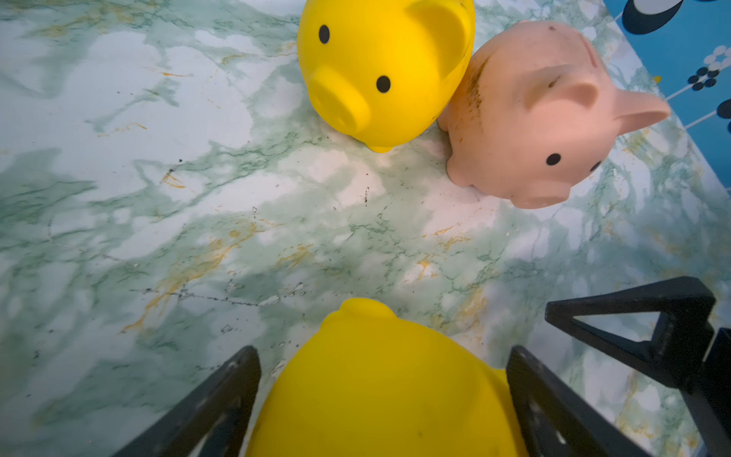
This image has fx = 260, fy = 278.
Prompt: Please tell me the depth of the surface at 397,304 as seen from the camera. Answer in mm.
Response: 172 millimetres.

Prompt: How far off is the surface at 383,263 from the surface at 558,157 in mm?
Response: 122 millimetres.

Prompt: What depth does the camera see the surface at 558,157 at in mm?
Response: 149 millimetres.

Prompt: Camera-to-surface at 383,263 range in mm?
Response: 177 millimetres.

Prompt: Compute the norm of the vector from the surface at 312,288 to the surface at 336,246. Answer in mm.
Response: 29 millimetres.

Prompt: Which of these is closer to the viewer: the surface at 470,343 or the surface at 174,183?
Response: The surface at 174,183.

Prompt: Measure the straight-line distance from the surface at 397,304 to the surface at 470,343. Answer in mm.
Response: 60 millimetres.

